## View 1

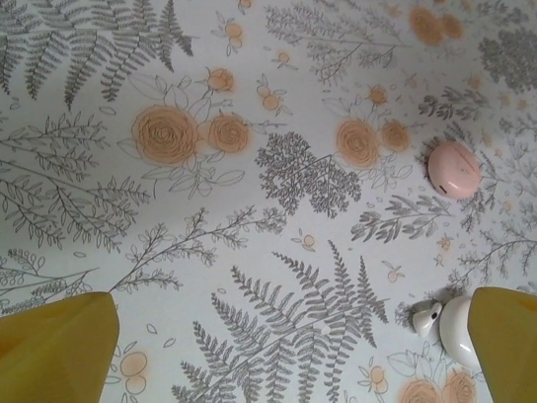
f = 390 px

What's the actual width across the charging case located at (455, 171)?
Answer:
I'd put it at 2 in.
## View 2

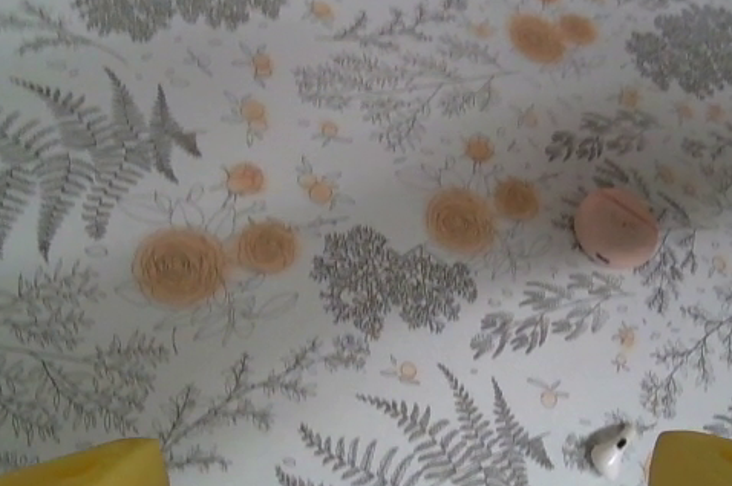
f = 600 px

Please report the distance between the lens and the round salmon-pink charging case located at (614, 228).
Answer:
The round salmon-pink charging case located at (614, 228) sits about 13 in away.
